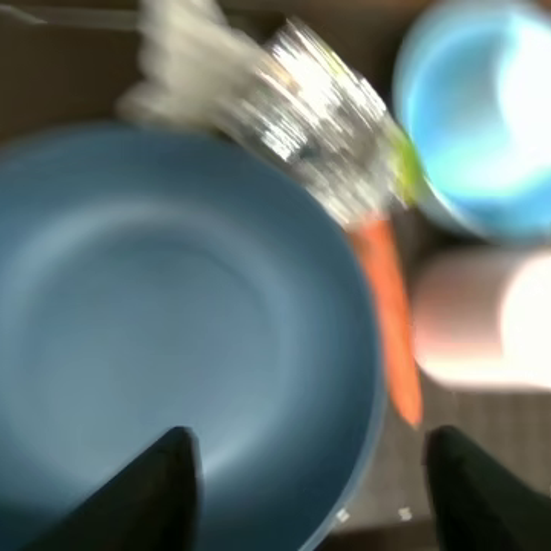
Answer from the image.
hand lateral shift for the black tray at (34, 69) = Left 13.4 centimeters
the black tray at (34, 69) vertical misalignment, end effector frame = Up 5.7 centimeters
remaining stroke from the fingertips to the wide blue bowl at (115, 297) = 14.0 centimeters
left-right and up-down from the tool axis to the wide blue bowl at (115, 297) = Left 9.3 centimeters and down 4.2 centimeters
